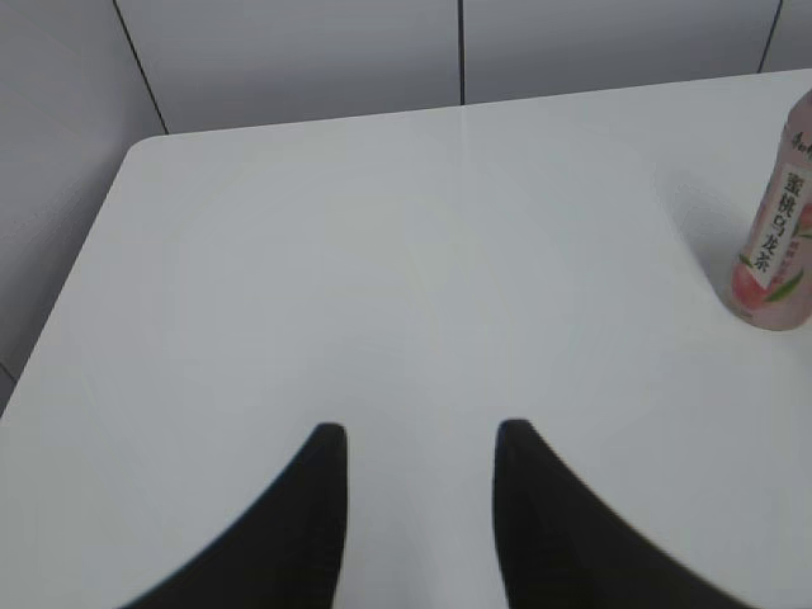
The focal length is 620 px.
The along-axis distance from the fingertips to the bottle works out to 11in.
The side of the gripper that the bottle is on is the right.
